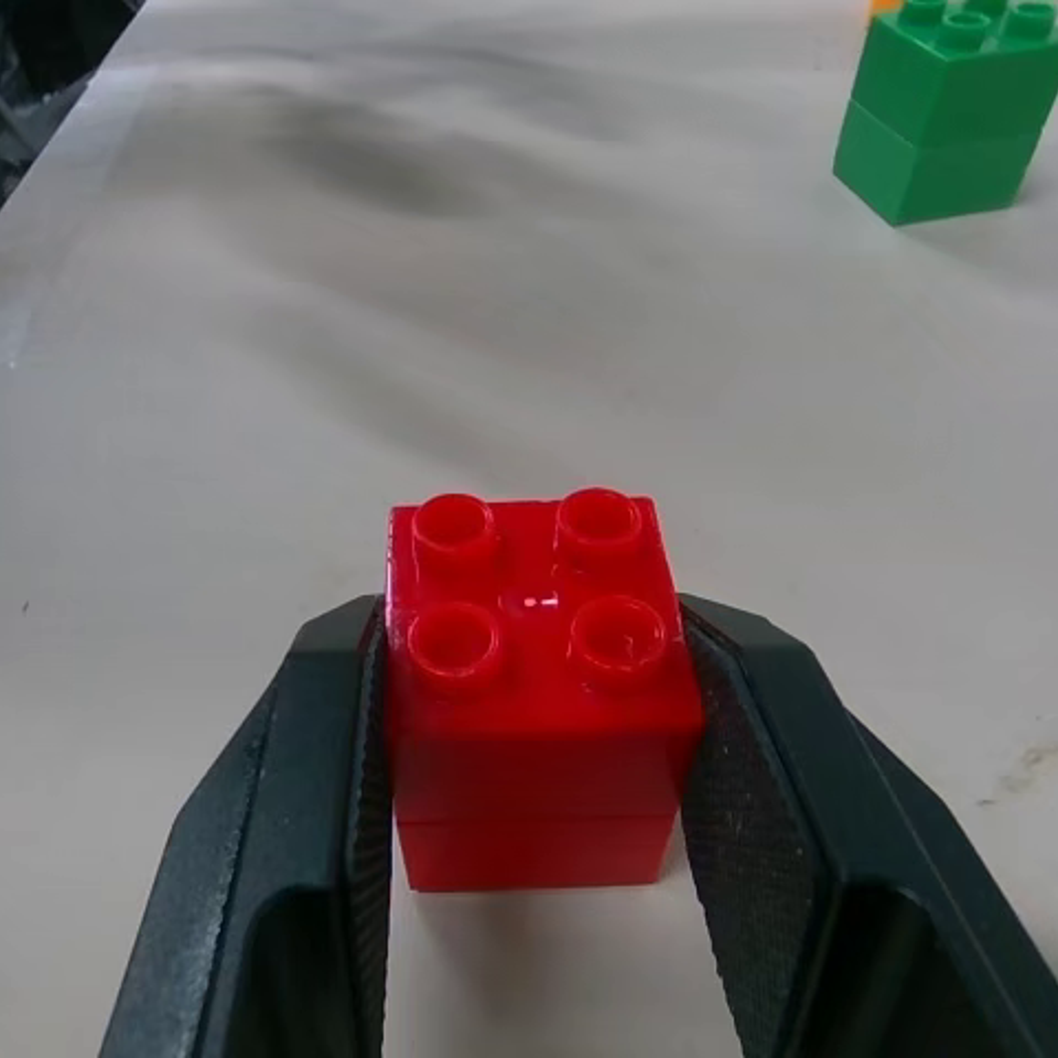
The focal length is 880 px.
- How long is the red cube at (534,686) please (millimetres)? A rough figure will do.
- Around 44 millimetres long.
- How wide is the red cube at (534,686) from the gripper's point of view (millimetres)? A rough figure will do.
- 28 millimetres or so.
